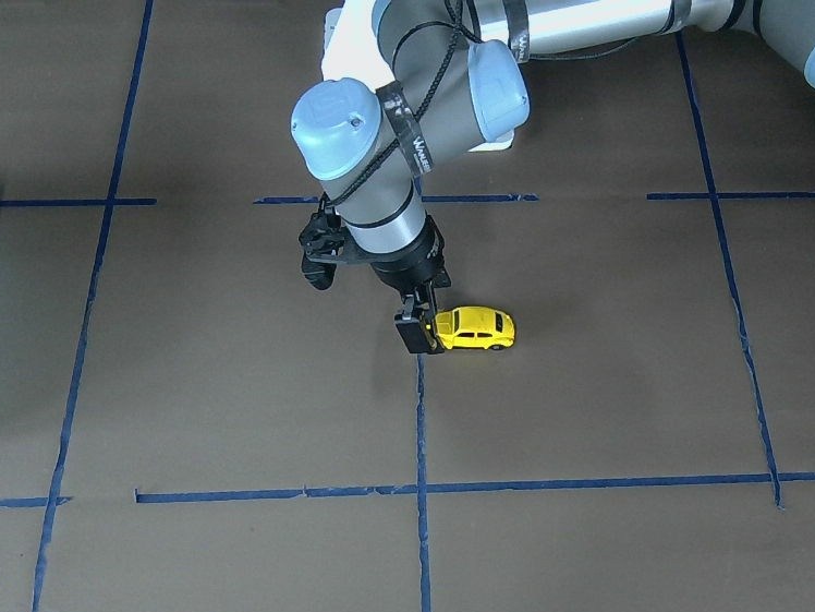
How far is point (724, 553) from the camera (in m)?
0.816
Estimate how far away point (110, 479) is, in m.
0.819
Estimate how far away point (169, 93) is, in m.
1.054
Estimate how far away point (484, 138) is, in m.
0.650
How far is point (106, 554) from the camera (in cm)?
78.8
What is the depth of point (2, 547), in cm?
78.8
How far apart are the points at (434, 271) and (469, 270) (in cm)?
18.3
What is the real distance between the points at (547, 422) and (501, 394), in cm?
6.3
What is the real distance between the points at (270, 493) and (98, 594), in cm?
19.7
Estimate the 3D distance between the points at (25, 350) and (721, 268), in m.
0.857
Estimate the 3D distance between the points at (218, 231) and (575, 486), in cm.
55.3
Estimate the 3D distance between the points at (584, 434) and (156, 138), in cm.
69.7
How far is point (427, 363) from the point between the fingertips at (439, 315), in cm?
5.8
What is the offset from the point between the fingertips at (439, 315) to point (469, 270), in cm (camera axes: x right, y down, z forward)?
3.4, -6.5, 6.2
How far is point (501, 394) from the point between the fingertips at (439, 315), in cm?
11.9
